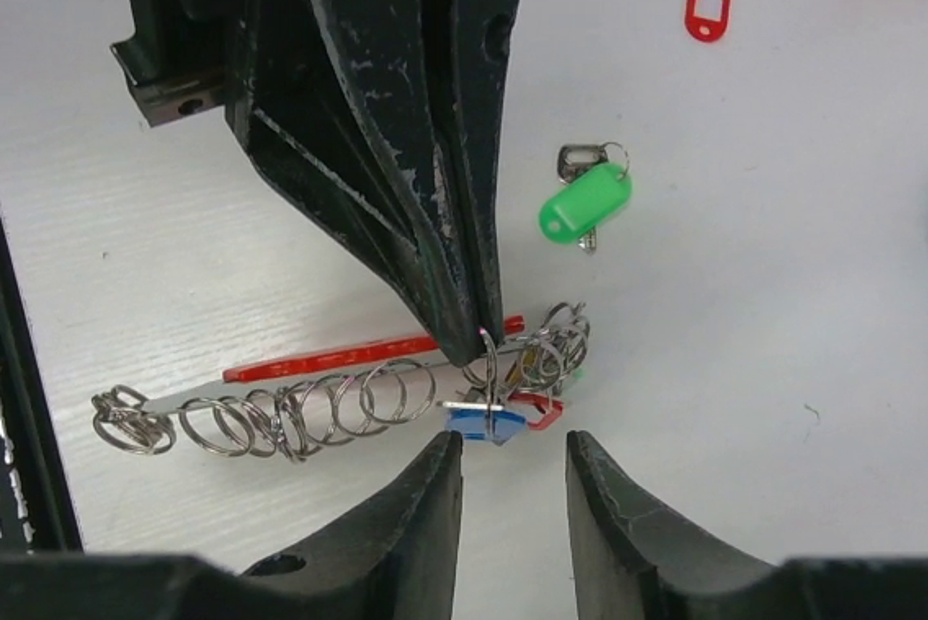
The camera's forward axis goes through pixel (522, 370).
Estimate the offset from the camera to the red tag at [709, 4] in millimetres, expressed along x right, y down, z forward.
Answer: (96, -188, 325)
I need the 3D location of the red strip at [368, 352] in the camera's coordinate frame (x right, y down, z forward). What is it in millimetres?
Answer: (-64, -7, 264)
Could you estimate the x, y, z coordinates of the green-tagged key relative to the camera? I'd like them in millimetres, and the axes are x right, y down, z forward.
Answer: (35, -80, 287)
